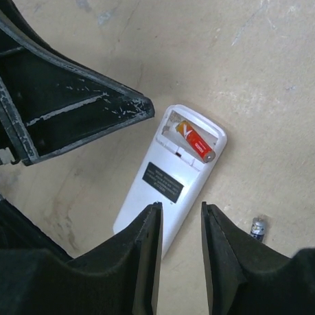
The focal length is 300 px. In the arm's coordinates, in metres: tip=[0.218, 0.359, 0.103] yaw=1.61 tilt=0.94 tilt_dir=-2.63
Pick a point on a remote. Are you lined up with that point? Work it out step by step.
Remote: at (170, 177)
Spot straight below the gripper: (244, 188)
Error right in the picture ≈ -0.052 m
Error up in the picture ≈ 0.007 m
Picture right, in the arm's axes = (cos(yaw), sin(yaw)) = (cos(1.61), sin(1.61)) = (-0.039, 0.999)
Picture up, in the arm's axes = (-sin(yaw), cos(yaw)) = (-0.999, -0.039)
Move = error right · picture right + error up · picture up = -0.052 · (-0.039, 0.999) + 0.007 · (-0.999, -0.039) = (-0.005, -0.052) m
Target = tip + move = (0.218, 0.359) + (-0.005, -0.052) = (0.213, 0.307) m
Distance to move = √((-0.005)² + (-0.052)²) = 0.052 m
Lined up (within 0.02 m)? 0.052 ≥ 0.02, so no
